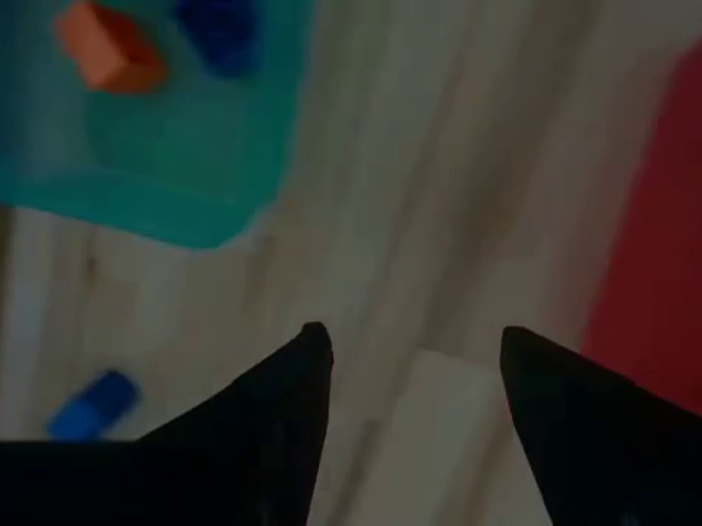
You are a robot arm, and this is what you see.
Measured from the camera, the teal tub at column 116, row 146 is 24.9 cm away.
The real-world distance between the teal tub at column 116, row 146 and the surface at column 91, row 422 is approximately 14.4 cm.
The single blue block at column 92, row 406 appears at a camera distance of 25.6 cm.
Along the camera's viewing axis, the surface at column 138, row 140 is 24.6 cm out.
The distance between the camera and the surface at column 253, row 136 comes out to 23.2 cm.
